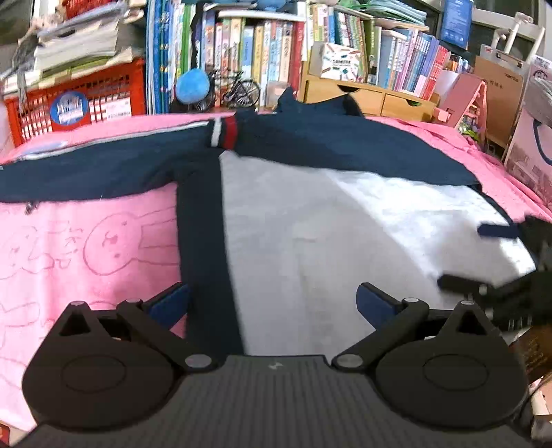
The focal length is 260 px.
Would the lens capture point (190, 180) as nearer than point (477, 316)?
No

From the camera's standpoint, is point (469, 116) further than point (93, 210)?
Yes

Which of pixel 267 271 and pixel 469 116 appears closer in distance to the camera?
pixel 267 271

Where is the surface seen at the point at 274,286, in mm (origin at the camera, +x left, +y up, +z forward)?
(0, -40, 158)

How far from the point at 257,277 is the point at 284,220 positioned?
61 mm

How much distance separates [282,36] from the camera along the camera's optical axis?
485 mm

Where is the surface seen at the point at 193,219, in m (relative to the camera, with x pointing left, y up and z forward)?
(0.067, 0.003, 0.205)

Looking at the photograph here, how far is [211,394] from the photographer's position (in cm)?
4.6

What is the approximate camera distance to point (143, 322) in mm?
74

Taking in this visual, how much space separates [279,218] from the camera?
211 mm

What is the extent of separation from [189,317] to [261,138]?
0.807 feet

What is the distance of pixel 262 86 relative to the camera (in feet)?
1.814

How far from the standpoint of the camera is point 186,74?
1.440 feet

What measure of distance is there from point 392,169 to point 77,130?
58.8 cm

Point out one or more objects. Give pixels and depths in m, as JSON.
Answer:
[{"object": "jacket", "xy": [310, 224], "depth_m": 0.203}, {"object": "pink blanket", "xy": [87, 241], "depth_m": 0.186}, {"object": "blue plush ball", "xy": [193, 87], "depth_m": 0.444}, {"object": "small model bicycle", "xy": [241, 93], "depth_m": 0.534}, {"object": "crowded bookshelf", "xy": [262, 62], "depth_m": 0.520}]

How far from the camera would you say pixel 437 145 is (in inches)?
20.80

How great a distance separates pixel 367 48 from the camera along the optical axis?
0.569 m

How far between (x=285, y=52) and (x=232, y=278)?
1.843 ft
